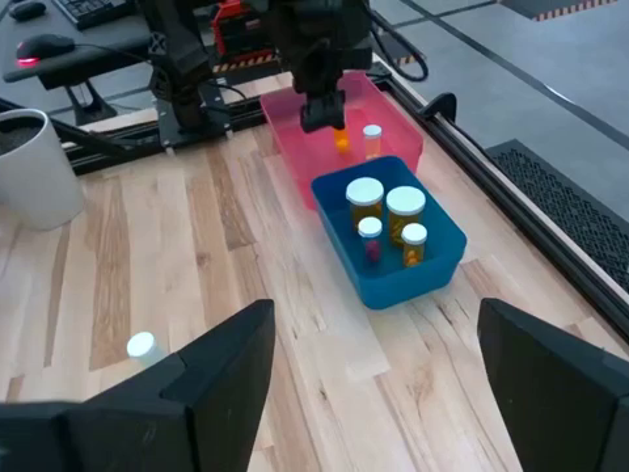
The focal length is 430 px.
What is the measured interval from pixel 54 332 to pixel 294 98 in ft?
1.776

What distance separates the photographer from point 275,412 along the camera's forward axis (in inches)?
16.36

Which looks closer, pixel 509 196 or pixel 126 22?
pixel 509 196

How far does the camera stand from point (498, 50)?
272.4 cm

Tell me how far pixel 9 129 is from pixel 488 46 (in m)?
2.874

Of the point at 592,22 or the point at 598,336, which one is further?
the point at 592,22

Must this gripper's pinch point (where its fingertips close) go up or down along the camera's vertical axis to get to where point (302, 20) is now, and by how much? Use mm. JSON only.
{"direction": "up", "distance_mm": 260}

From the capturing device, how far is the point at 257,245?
0.582 meters

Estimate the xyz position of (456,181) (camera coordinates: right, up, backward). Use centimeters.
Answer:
(21.2, 8.1, -62.1)

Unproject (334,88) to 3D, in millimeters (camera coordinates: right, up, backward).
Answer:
(27, 194, -555)

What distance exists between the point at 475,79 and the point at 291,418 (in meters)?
2.561

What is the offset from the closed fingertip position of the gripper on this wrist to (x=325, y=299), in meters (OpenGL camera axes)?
(-0.001, -0.056, -0.395)

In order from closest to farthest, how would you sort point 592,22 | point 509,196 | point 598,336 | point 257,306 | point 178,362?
point 178,362 → point 257,306 → point 598,336 → point 509,196 → point 592,22

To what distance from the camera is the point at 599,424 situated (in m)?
0.058

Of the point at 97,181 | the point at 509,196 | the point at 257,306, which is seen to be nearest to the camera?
the point at 257,306

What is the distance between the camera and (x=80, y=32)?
50.01 inches

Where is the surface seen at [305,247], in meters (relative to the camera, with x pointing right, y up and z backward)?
(-0.011, -0.015, -0.567)

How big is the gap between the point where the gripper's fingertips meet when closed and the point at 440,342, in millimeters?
368

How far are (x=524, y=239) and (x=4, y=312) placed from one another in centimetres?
67.8

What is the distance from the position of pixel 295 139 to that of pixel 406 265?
351mm

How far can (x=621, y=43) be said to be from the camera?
8.453 ft

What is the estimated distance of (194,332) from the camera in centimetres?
49.7

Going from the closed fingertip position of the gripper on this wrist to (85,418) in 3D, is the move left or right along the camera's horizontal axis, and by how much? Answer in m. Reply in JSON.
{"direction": "left", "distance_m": 0.038}

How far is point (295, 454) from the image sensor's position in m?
0.386

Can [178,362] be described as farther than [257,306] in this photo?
No

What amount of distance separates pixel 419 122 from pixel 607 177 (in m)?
1.468

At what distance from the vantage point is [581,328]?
1.416 feet
